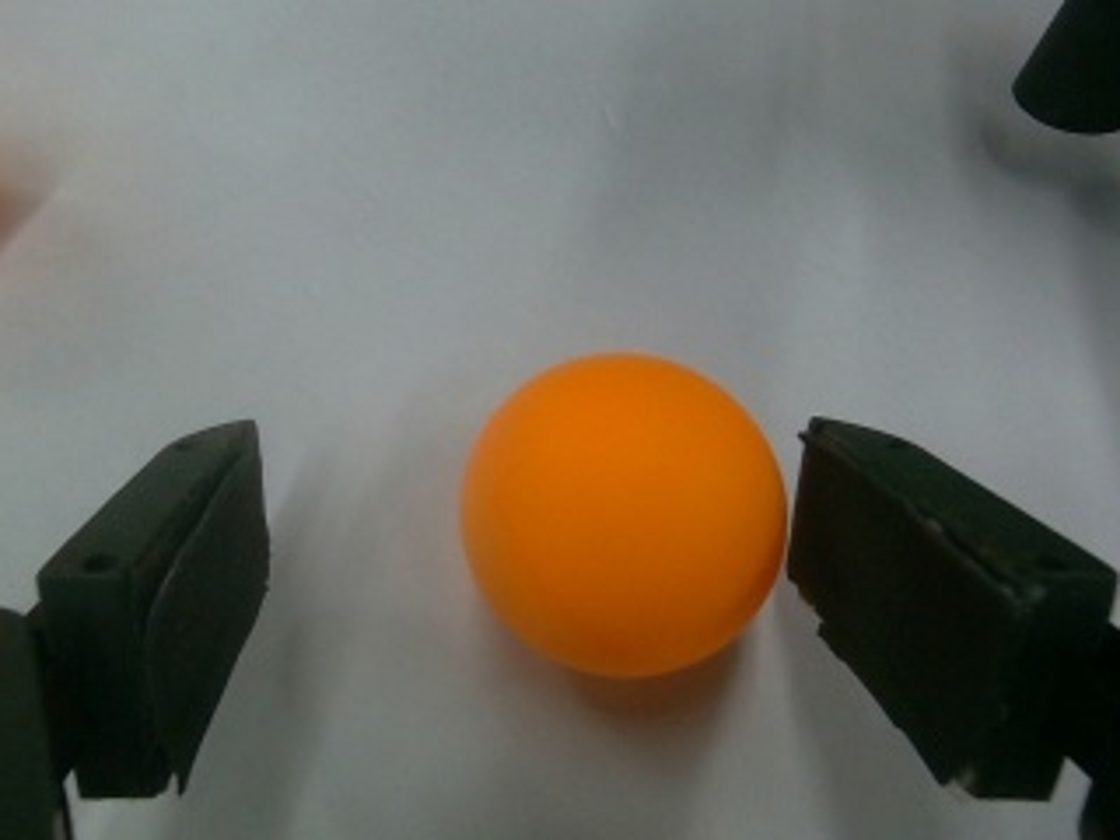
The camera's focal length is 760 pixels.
Query: open gripper how much for the orange ball at pixel (624,495)? Tell me briefly.
Result: Around 1.5 inches, I'd say.
